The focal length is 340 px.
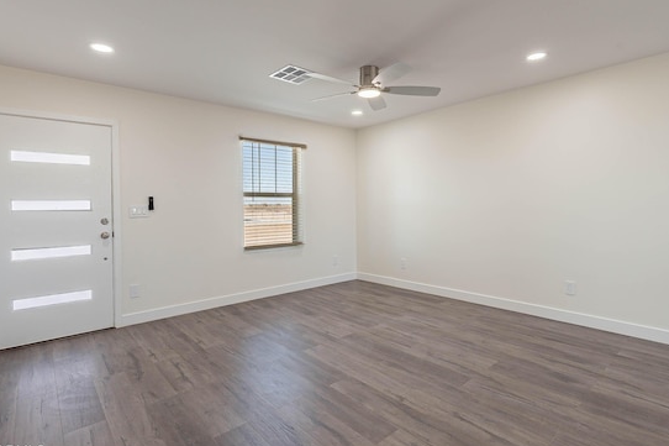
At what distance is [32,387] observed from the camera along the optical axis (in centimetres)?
263

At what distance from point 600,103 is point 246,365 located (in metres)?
4.21

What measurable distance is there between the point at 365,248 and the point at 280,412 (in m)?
3.90

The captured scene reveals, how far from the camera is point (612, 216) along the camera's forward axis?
3244 mm

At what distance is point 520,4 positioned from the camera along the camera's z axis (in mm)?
2168

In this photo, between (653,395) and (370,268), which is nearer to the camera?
(653,395)

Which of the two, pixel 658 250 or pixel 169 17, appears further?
pixel 658 250

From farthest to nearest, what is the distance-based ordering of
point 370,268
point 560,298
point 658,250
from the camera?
point 370,268 > point 560,298 > point 658,250

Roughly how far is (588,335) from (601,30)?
2774mm

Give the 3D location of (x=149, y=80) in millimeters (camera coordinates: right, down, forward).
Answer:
(-1948, -1513, 3628)

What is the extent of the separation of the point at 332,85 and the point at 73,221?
10.1 ft

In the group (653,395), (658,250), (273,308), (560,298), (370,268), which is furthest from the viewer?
(370,268)

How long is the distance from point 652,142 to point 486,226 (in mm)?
1812

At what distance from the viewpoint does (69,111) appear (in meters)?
3.55

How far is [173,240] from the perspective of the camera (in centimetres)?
420

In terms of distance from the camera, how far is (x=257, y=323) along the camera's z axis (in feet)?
12.7

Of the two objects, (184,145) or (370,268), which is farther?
(370,268)

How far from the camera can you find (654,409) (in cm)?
207

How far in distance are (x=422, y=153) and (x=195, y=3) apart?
356cm

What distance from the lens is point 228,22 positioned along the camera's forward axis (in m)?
2.48

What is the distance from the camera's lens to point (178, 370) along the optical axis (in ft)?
9.26

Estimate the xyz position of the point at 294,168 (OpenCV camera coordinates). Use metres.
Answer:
(-0.62, -0.86, 5.28)

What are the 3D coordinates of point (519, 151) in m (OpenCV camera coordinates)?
(2.23, -0.87, 3.92)
